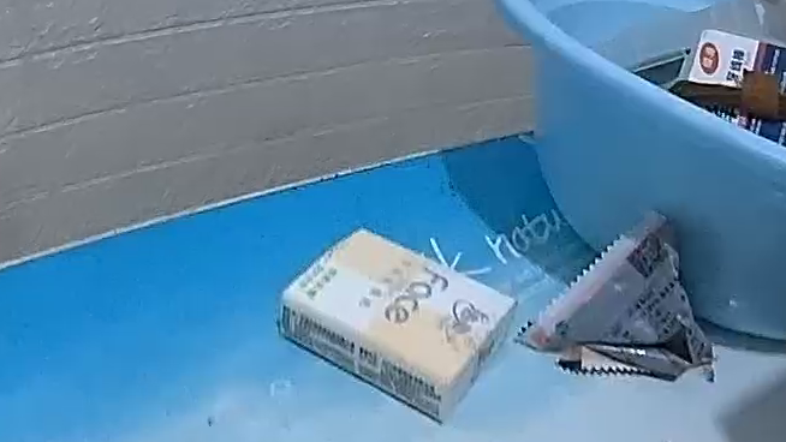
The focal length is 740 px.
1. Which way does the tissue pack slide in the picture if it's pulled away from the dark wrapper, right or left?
left
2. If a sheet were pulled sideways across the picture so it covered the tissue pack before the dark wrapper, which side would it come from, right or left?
left
